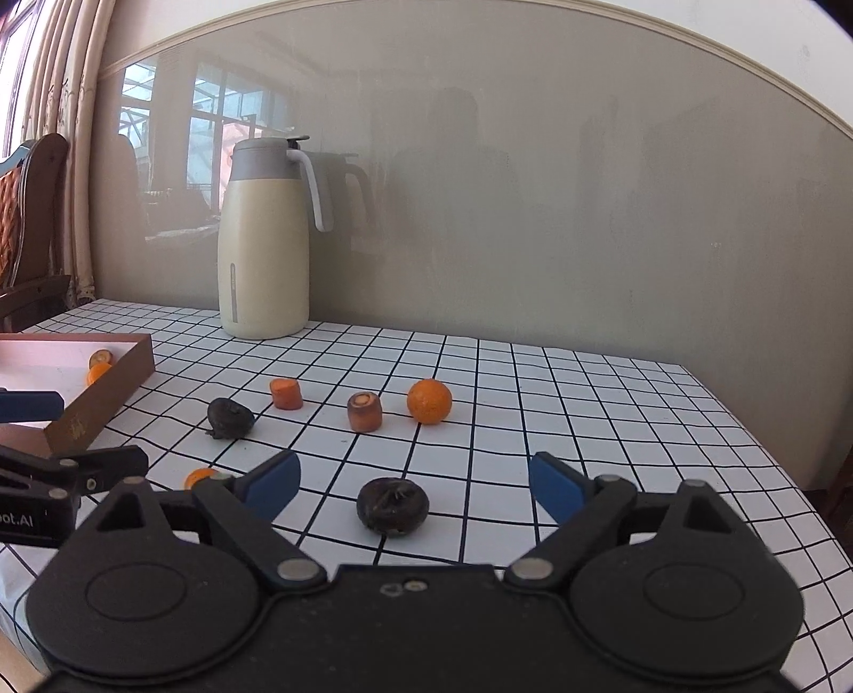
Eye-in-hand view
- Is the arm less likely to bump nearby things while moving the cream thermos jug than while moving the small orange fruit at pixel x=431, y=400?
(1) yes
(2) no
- 2
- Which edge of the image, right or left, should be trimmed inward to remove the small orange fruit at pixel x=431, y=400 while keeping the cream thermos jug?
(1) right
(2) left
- 1
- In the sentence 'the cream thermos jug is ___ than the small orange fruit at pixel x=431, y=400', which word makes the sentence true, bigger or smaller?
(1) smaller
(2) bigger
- 2
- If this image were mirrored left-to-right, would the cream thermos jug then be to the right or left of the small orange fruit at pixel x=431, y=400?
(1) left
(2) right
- 2
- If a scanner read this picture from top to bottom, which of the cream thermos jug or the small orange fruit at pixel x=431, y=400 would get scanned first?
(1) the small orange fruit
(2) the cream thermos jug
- 2
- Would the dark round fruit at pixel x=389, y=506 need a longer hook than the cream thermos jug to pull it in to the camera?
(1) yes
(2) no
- 2
